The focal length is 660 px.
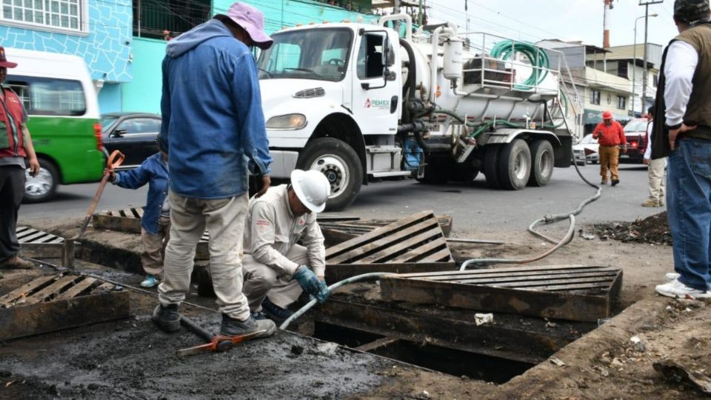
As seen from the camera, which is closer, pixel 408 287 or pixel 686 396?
pixel 686 396

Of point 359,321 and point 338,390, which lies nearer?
point 338,390

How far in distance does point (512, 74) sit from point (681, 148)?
9.07 metres

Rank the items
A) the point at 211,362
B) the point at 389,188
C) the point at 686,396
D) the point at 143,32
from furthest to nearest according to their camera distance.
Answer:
the point at 143,32, the point at 389,188, the point at 211,362, the point at 686,396

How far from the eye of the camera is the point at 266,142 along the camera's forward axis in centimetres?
355

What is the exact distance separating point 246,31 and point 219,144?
0.65 metres

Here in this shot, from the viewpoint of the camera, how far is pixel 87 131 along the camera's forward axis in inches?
421

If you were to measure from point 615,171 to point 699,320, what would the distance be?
10762mm

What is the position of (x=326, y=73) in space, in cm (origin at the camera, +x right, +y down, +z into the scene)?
(-44, -189, 993)

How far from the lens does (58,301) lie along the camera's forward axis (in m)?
3.88

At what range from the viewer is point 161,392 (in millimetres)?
2957

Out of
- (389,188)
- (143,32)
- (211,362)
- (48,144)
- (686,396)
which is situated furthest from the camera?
(143,32)

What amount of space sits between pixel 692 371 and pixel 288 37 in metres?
8.51

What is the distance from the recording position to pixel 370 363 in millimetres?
3373

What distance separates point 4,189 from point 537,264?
4512mm

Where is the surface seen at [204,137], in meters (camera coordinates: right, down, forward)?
(-0.79, -0.33, 3.48)

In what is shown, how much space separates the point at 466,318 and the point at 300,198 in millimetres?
1330

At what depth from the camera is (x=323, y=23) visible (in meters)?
10.6

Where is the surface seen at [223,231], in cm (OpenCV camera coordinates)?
(-71, 17, 358)

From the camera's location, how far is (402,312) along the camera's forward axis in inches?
175

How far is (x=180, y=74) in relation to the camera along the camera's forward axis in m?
3.53

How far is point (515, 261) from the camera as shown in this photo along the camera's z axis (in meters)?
5.70
